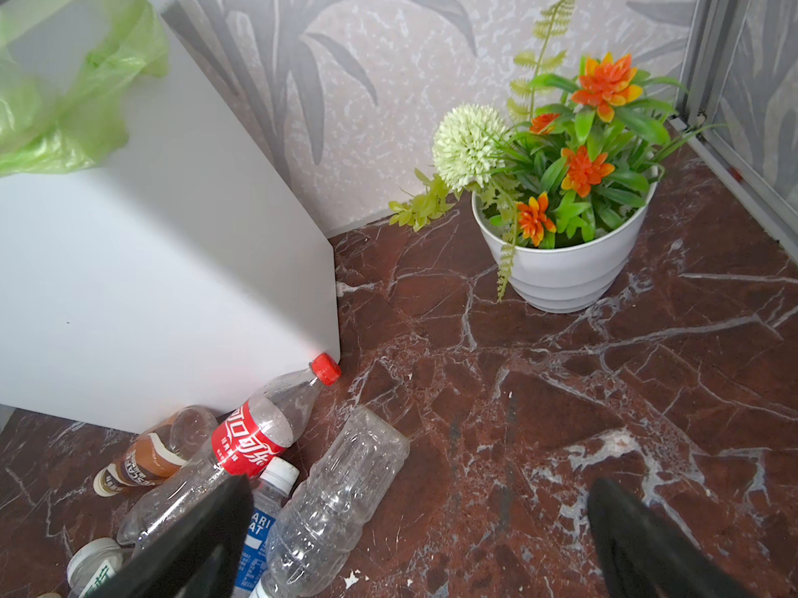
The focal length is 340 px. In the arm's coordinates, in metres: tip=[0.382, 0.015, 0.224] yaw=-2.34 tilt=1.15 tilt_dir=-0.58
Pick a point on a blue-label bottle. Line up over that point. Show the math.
Blue-label bottle: pixel (264, 521)
Where the gripper would land: (521, 539)
Offset right in the picture ≈ -0.200 m
Offset up in the picture ≈ 0.015 m
Picture right, in the arm's axes = (cos(yaw), sin(yaw)) = (cos(-2.34), sin(-2.34)) = (-0.696, -0.718)
Picture up, in the arm's axes = (-sin(yaw), cos(yaw)) = (0.718, -0.696)
Move = offset right × picture right + offset up × picture up = -0.200 × (-0.696, -0.718) + 0.015 × (0.718, -0.696) = (0.150, 0.133) m
New position = tip + move = (0.382, 0.015) + (0.150, 0.133) = (0.532, 0.148) m
Length of the move = √(0.150² + 0.133²) = 0.200 m
Lined up already (within 0.02 m)? 0.200 ≥ 0.02, so no
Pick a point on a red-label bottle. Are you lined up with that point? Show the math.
Red-label bottle: pixel (249, 437)
Where the gripper would land: (521, 539)
Offset right in the picture ≈ -0.224 m
Offset up in the picture ≈ 0.078 m
Picture right, in the arm's axes = (cos(yaw), sin(yaw)) = (cos(-2.34), sin(-2.34)) = (-0.696, -0.718)
Picture up, in the arm's axes = (-sin(yaw), cos(yaw)) = (0.718, -0.696)
Move = offset right × picture right + offset up × picture up = -0.224 × (-0.696, -0.718) + 0.078 × (0.718, -0.696) = (0.212, 0.107) m
New position = tip + move = (0.382, 0.015) + (0.212, 0.107) = (0.594, 0.122) m
Length of the move = √(0.212² + 0.107²) = 0.237 m
Lined up (within 0.02 m)? 0.237 ≥ 0.02, so no
